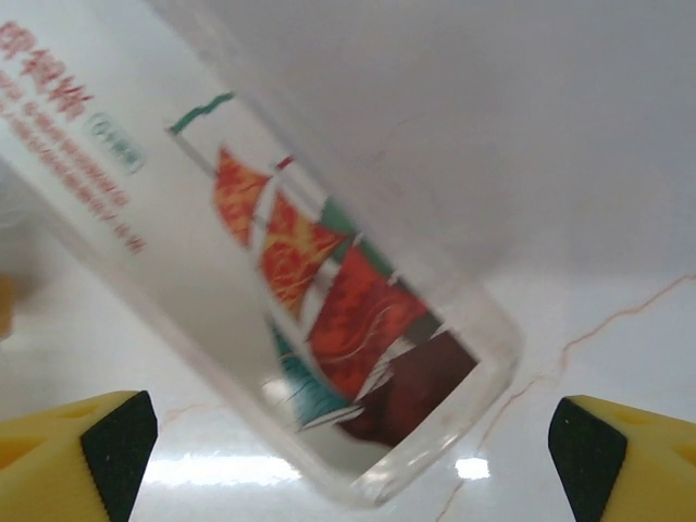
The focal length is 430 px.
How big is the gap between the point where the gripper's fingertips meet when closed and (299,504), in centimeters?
8.2

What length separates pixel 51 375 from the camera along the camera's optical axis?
15.1 cm

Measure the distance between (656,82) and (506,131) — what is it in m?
0.050

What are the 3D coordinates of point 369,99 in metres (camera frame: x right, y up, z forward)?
(0.008, 0.052, 0.138)

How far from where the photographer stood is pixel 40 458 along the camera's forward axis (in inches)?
2.49

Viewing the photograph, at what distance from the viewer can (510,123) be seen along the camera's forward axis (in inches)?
5.43

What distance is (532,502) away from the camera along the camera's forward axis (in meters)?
0.151

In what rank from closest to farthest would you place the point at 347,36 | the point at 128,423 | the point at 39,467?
the point at 39,467 < the point at 128,423 < the point at 347,36

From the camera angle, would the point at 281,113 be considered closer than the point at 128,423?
No

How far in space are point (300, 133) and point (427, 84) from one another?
4.4 centimetres

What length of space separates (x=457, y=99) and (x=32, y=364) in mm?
173

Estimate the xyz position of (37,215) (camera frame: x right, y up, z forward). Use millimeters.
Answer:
(-106, 16, 145)

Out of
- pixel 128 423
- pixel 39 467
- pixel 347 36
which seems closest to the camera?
pixel 39 467

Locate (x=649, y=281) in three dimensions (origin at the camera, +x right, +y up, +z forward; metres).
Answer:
(0.102, -0.007, 0.142)

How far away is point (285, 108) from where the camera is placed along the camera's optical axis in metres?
0.139

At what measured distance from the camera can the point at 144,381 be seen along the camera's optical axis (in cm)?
15.0

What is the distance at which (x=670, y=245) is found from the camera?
141mm

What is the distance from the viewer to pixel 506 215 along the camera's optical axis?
141mm

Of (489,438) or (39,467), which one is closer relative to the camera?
(39,467)

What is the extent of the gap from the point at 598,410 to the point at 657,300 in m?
0.085

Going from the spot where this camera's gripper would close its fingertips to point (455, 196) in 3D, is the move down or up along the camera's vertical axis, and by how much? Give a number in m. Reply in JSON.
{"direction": "up", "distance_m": 0.055}

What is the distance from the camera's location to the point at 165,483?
0.505 ft

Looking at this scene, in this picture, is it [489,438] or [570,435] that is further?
[489,438]

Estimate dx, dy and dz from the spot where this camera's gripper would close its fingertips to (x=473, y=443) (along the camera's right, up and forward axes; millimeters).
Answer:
(44, -30, 55)

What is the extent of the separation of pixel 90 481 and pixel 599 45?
17.6cm

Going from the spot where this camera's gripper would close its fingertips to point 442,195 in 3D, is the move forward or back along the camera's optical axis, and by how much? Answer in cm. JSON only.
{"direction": "forward", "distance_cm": 4.7}

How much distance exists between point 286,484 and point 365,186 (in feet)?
0.358
